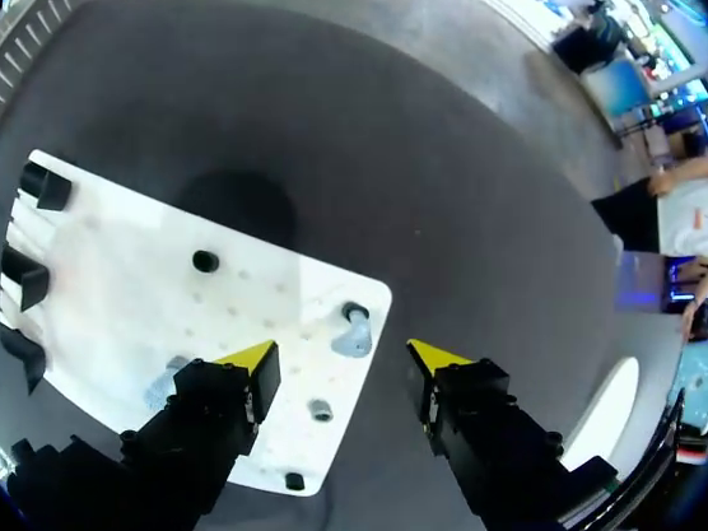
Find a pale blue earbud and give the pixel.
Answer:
(354, 345)

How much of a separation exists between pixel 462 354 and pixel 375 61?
21.4cm

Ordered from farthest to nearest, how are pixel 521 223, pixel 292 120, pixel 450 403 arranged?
1. pixel 521 223
2. pixel 292 120
3. pixel 450 403

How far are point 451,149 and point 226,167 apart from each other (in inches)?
5.67

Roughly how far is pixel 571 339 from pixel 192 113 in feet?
1.196

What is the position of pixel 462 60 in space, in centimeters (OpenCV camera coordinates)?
(9.9, -18.2, 17.6)

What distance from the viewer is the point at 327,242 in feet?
0.468

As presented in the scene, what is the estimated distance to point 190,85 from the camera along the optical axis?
11.9 centimetres

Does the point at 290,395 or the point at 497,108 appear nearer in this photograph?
the point at 290,395

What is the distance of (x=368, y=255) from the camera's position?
0.486 feet

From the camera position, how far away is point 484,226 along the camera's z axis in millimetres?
169

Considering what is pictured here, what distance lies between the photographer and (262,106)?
133mm

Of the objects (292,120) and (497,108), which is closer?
(292,120)

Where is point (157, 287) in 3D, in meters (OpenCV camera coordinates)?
(-0.103, 0.013, 0.114)

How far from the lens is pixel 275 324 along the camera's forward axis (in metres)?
0.130

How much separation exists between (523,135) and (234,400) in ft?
0.894

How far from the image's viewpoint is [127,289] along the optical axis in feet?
0.356

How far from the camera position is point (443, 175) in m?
0.162
